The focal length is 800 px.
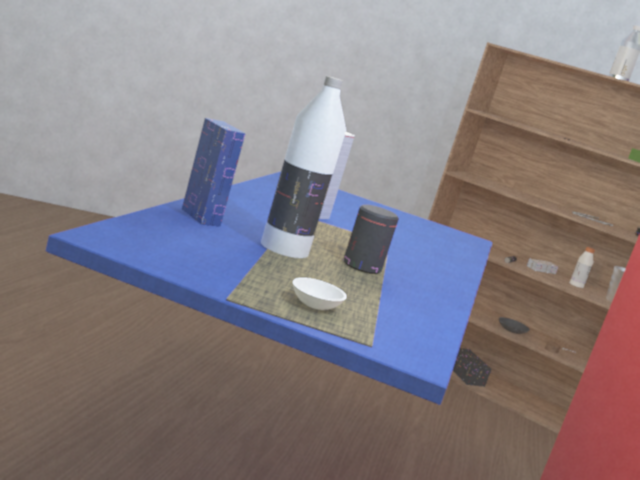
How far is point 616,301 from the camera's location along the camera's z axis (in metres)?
1.976

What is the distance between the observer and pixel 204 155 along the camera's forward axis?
4.708 ft

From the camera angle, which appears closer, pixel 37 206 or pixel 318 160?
pixel 318 160

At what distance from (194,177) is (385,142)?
249.8cm

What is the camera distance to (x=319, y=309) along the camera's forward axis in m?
1.161

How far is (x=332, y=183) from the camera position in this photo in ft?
5.675

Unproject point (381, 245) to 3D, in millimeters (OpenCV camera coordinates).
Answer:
(109, 10, 1411)

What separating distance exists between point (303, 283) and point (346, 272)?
207 mm

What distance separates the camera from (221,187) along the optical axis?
1.419 metres

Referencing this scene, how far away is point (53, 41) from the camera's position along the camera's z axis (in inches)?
132.98

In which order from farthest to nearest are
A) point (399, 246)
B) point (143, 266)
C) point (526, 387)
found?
1. point (526, 387)
2. point (399, 246)
3. point (143, 266)

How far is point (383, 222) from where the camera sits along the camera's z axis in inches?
54.99

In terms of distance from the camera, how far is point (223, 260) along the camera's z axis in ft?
4.143

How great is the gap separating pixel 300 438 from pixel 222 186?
1009 millimetres

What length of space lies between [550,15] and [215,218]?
2952mm

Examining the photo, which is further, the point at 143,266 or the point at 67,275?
the point at 67,275

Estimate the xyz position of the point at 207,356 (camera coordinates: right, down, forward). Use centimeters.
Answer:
(-35.6, 36.8, 252.0)
